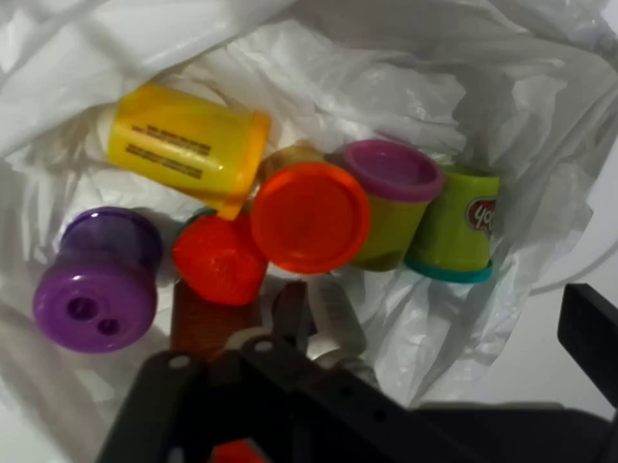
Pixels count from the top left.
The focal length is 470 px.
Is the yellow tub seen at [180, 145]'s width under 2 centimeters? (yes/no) no
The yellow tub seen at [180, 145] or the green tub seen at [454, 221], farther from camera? the green tub
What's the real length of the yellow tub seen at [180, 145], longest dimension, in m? about 0.056 meters
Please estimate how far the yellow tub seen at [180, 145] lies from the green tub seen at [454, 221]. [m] about 0.131 meters
